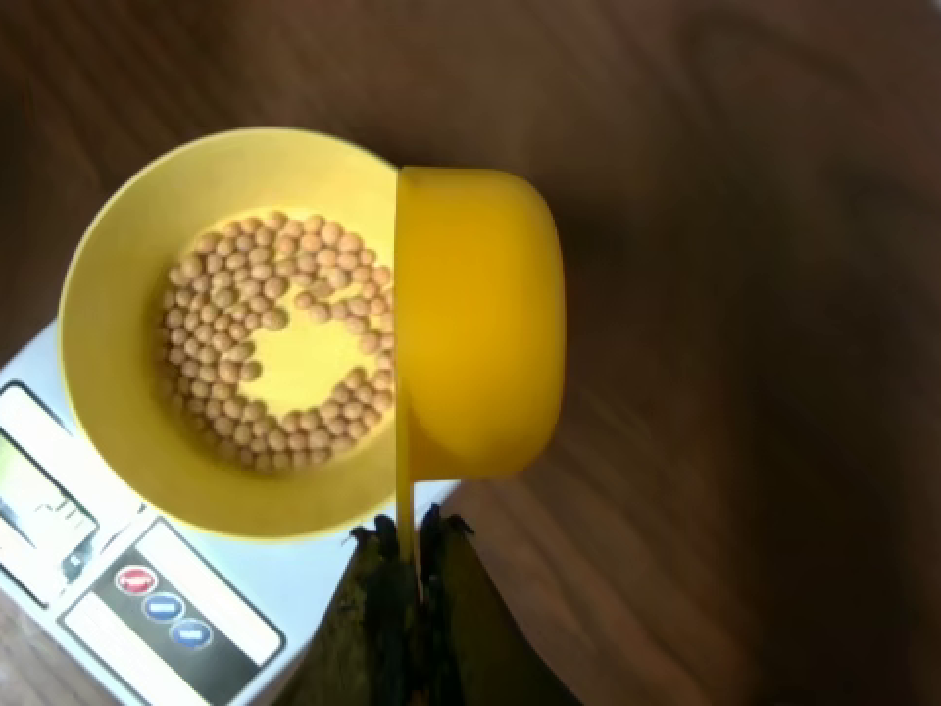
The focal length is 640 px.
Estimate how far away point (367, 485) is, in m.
0.197
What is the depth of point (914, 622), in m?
0.296
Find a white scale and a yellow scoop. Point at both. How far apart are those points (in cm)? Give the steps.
White scale: pixel (183, 608), depth ≈ 23.7 cm
Yellow scoop: pixel (479, 263), depth ≈ 9.8 cm
Difference in the image plane ≈ 14.3 cm
Depth difference = 23.7 − 9.8 = 13.9 cm
Distance = √(difference in the image plane² + depth difference²) = √(14.3² + 13.9²) = 19.9 cm
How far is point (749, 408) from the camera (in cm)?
29.2
